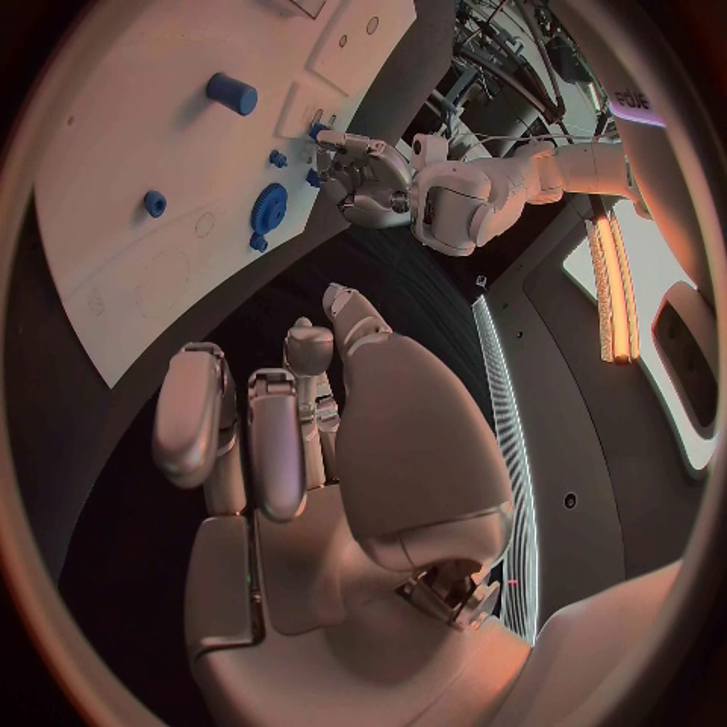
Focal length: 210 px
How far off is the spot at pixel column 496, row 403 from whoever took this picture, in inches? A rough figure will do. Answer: Roughly 67 inches from the viewpoint.
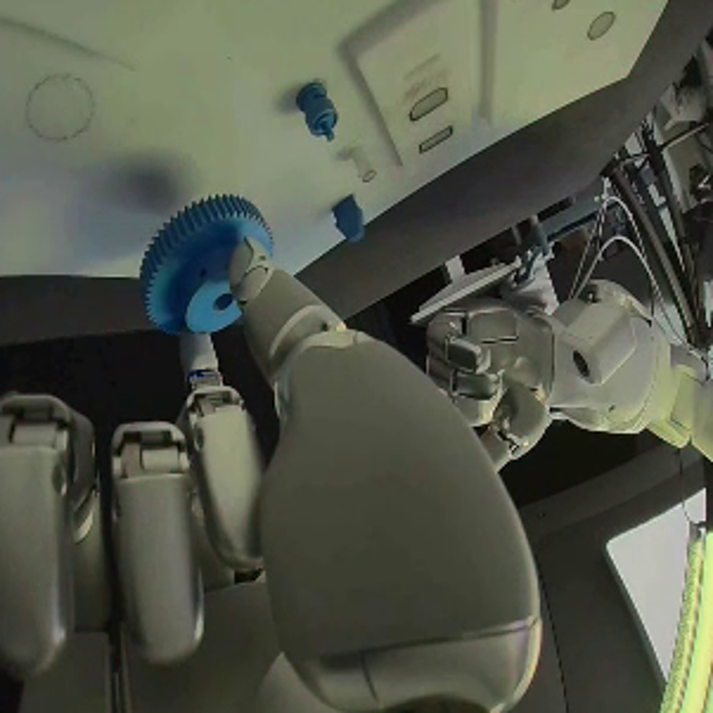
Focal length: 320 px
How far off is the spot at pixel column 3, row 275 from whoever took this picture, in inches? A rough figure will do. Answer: Roughly 4 inches from the viewpoint.
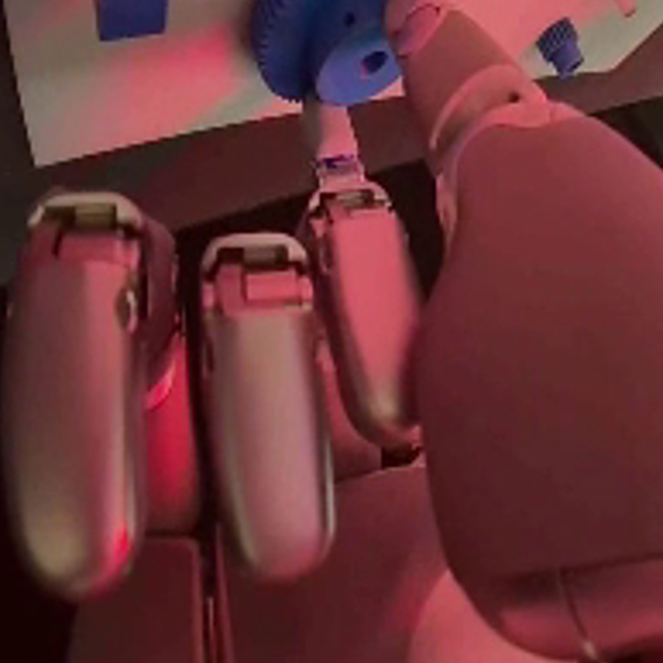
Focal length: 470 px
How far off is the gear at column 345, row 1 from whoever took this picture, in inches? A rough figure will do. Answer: Roughly 4 inches from the viewpoint.
